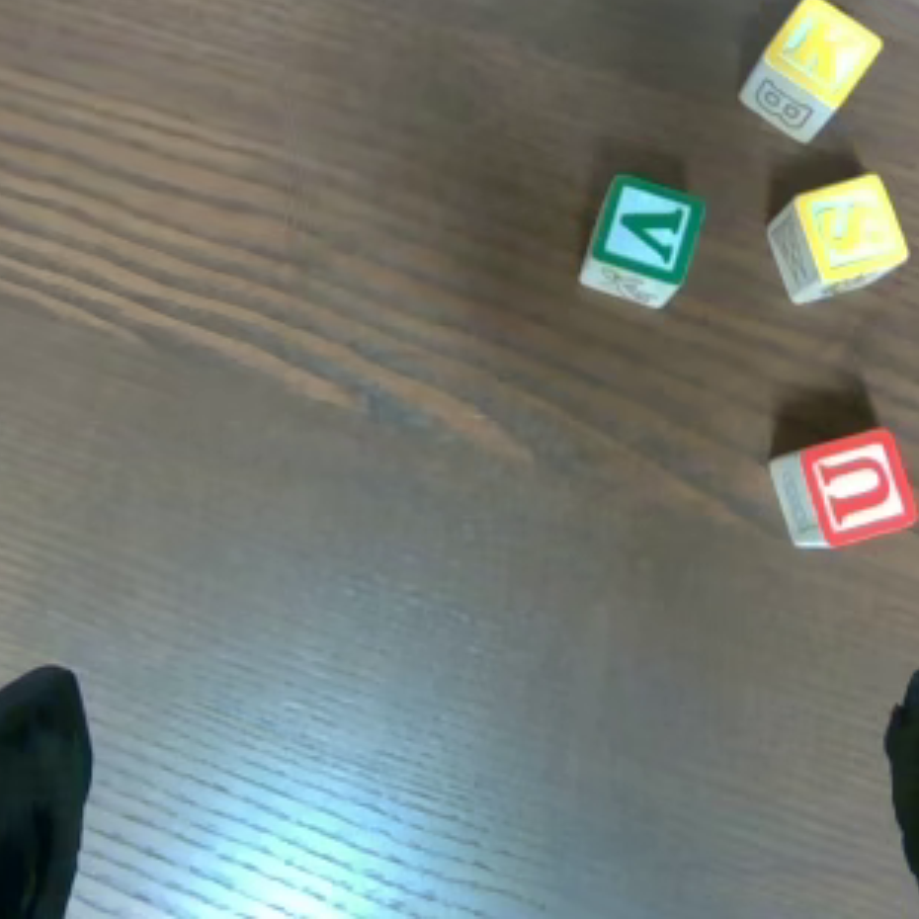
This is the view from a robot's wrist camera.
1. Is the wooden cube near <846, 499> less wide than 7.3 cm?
yes
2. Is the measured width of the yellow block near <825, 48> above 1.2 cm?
yes
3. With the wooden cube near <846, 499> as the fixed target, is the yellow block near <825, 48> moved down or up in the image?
down
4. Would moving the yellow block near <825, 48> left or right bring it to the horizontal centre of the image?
left
